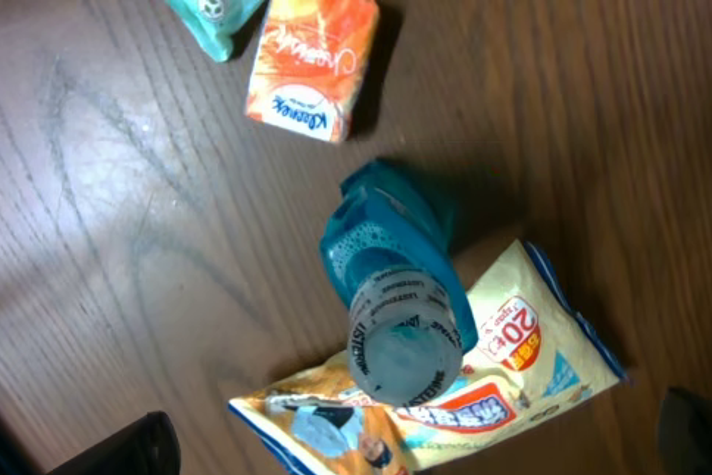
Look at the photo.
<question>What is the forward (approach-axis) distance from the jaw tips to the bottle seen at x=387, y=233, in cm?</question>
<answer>8.0 centimetres</answer>
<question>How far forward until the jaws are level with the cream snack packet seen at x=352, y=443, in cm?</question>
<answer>15.8 centimetres</answer>
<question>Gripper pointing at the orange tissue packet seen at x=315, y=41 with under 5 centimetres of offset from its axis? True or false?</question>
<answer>False</answer>
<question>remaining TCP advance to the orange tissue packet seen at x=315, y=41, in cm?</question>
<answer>18.6 centimetres</answer>
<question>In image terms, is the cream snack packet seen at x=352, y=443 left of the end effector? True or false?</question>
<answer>True</answer>
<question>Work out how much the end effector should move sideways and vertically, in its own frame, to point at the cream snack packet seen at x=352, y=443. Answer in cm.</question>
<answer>Left by 3.3 centimetres / down by 16.1 centimetres</answer>
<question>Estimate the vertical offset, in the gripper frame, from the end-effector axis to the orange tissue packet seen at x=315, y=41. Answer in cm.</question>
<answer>Up by 7.3 centimetres</answer>
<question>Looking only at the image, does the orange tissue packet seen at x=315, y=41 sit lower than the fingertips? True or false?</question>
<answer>False</answer>
